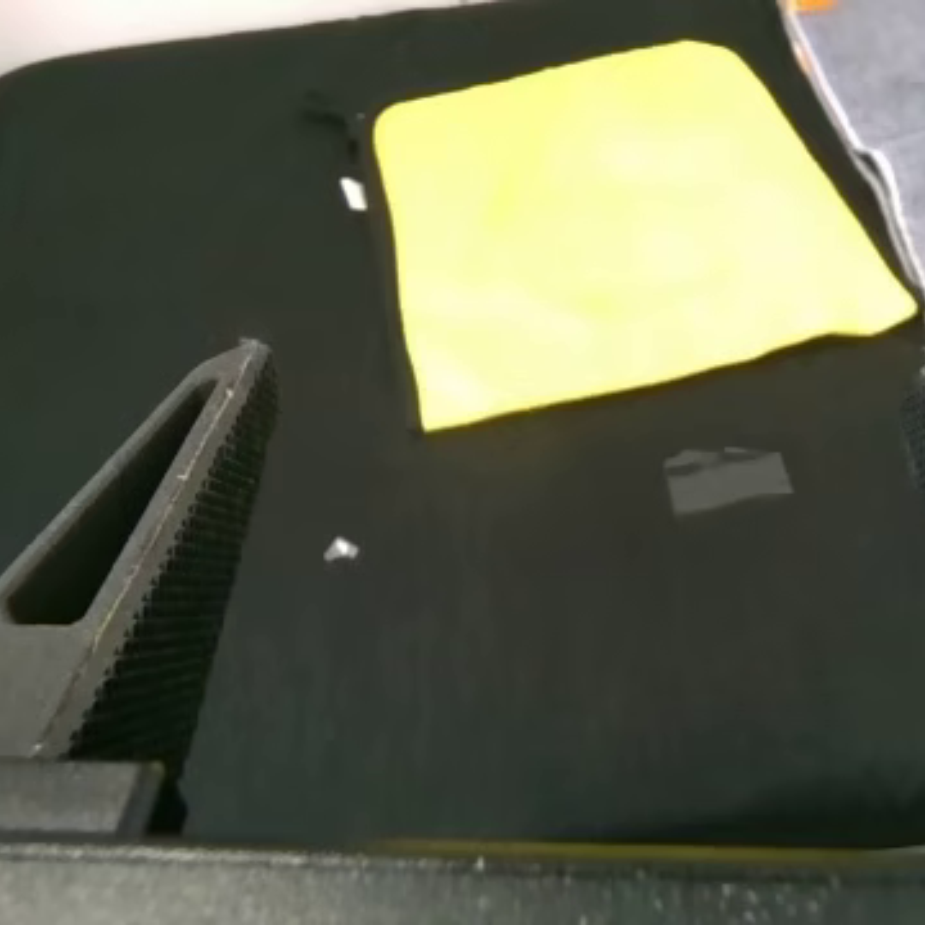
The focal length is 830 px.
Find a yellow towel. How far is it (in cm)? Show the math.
Position in the image: (628, 240)
Edge pixels: (396, 273), (822, 176)
Apparent size = sqrt((822 - 396)**2 + (273 - 176)**2) = 437 px
Real size ~ 26.8 cm
Distance = focal length * real size / apparent size = 830 * 26.8 / 437 = 50.9 cm
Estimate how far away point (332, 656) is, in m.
0.37
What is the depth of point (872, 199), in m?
0.50
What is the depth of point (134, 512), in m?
0.09
